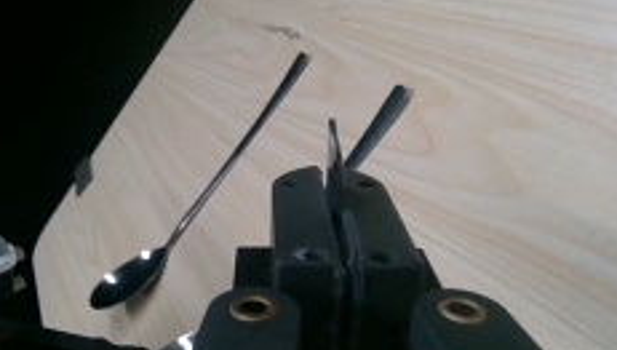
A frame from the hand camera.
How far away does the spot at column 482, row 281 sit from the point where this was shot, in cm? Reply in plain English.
The z-distance from the camera to the spot at column 482, row 281 is 18.1 centimeters.
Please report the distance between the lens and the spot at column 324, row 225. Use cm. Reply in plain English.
The depth of the spot at column 324, row 225 is 9.1 centimeters.
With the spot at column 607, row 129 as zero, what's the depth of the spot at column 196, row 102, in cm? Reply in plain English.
Measured from the camera, the spot at column 196, row 102 sits behind the spot at column 607, row 129 by 21.6 centimeters.
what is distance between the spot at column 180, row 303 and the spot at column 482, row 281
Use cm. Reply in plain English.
From the spot at column 180, row 303 to the spot at column 482, row 281 it is 16.4 centimeters.
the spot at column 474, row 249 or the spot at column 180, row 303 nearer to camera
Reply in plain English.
The nearer to the camera, of the spot at column 474, row 249 and the spot at column 180, row 303, is the spot at column 474, row 249.
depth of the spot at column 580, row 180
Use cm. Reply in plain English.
The picture puts the spot at column 580, row 180 at a depth of 17.4 centimeters.
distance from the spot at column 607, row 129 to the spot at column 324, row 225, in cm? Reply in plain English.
In the real scene, the spot at column 607, row 129 and the spot at column 324, row 225 are separated by 12.1 centimeters, point to point.
